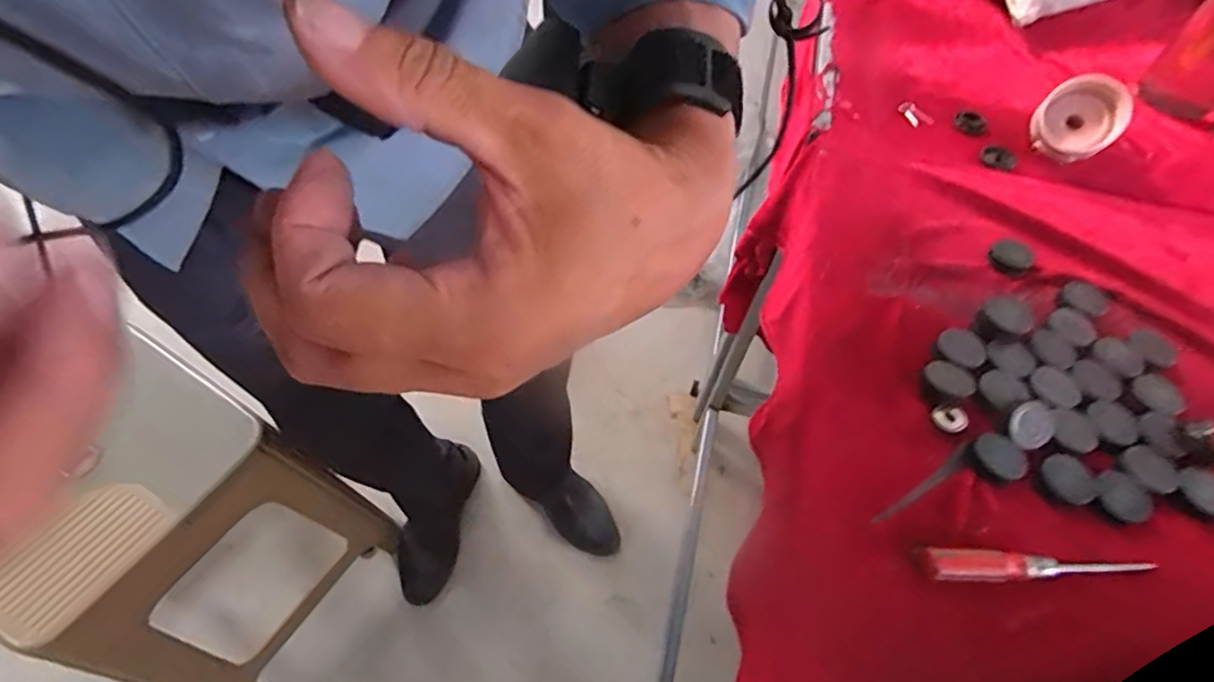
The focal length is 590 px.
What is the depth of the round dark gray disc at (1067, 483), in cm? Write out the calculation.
Opposite edges: (1039, 479), (1094, 479)
Actual size ~ 3.5 cm
Apparent size = 1094 - 1039 = 55 px
Depth = focal length * actual size / apparent size = 590 * 3.5 / 55 = 37.5 cm
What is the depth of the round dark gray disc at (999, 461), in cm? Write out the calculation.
Opposite edges: (970, 459), (1028, 459)
Actual size ~ 3.8 cm
Apparent size = 1028 - 970 = 58 px
Depth = focal length * actual size / apparent size = 590 * 3.8 / 58 = 38.7 cm
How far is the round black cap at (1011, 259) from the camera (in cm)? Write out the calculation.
Opposite edges: (987, 257), (1035, 257)
Actual size ~ 4.0 cm
Apparent size = 1035 - 987 = 48 px
Depth = focal length * actual size / apparent size = 590 * 4.0 / 48 = 49.2 cm
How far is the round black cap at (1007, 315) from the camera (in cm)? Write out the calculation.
Opposite edges: (974, 319), (1034, 319)
Actual size ~ 4.5 cm
Apparent size = 1034 - 974 = 60 px
Depth = focal length * actual size / apparent size = 590 * 4.5 / 60 = 44.2 cm
